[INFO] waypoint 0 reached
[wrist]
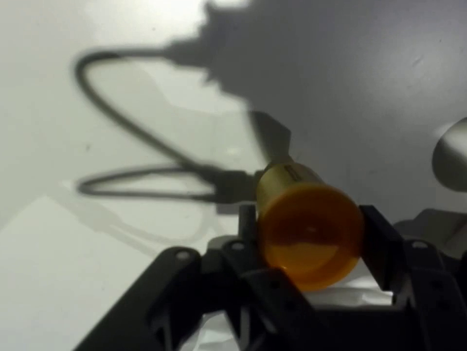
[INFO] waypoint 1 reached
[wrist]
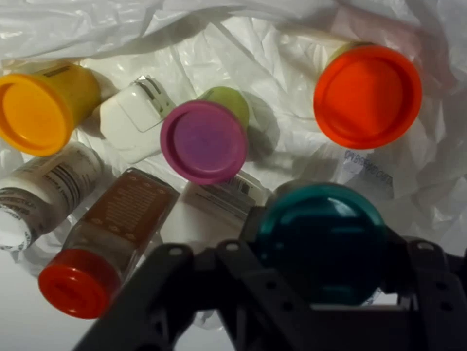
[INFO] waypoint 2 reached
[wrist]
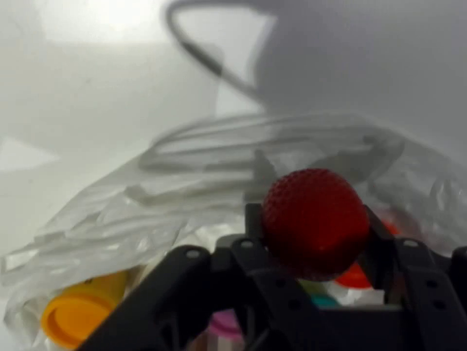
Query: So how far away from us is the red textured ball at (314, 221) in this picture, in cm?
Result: 13.3
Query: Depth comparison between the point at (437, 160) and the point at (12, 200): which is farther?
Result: point at (12, 200)
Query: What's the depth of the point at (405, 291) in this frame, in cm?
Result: 9.5
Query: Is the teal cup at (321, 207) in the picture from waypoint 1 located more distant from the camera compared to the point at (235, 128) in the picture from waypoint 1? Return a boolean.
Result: false
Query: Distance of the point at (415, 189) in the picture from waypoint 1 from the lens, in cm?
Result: 20.0
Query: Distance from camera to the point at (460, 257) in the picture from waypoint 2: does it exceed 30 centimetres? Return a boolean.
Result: false
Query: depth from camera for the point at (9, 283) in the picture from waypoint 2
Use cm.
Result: 23.2
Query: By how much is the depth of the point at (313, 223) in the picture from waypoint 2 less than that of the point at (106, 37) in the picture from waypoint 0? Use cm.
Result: 6.1
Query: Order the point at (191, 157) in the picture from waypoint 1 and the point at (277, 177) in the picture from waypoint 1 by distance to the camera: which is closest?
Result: point at (191, 157) in the picture from waypoint 1
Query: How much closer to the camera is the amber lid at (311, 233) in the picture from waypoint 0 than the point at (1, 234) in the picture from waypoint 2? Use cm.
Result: 11.9
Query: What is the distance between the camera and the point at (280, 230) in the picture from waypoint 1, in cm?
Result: 13.7
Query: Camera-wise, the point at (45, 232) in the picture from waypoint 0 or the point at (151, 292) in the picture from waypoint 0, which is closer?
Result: point at (151, 292) in the picture from waypoint 0
